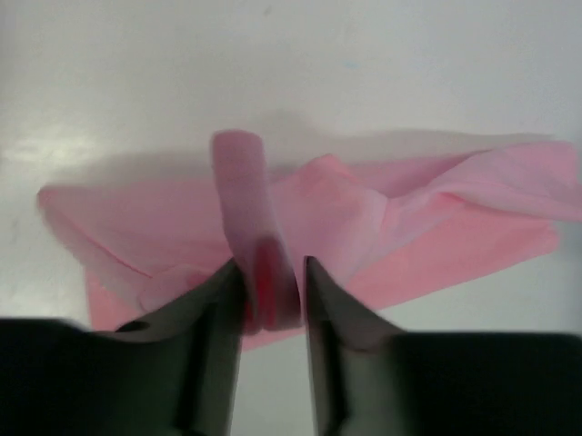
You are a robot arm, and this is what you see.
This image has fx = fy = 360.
Camera distance of the spot at <488, 94>? Roughly is fine. Say it as you would aloud.
Answer: Forty-three centimetres
The spot at <310, 57> and the spot at <72, 279>: which is further from the camera?
Answer: The spot at <310, 57>
I need to know if the spot at <494, 208> is closer than 70 centimetres to the camera. Yes or no?
Answer: Yes
Can you tell me which is farther away, the spot at <241, 104> or the spot at <179, 340>?
Answer: The spot at <241, 104>
Estimate how far from the lens the spot at <373, 228> is. Roughly is fine. Say it as you would aloud.
Answer: Thirty-five centimetres
Can you measure the spot at <373, 228> to the spot at <488, 94>? Roughly is fine. Say it as you would aloud.
Answer: Twenty-four centimetres
From the spot at <494, 208>, how far is the spot at <179, 340>? Roughly is fine. Say it as you would aloud.
Answer: Forty-six centimetres
dist the spot at <310, 57> to the spot at <72, 279>? Roughly is fine. Say it as you would aloud.
Answer: Twenty-seven centimetres
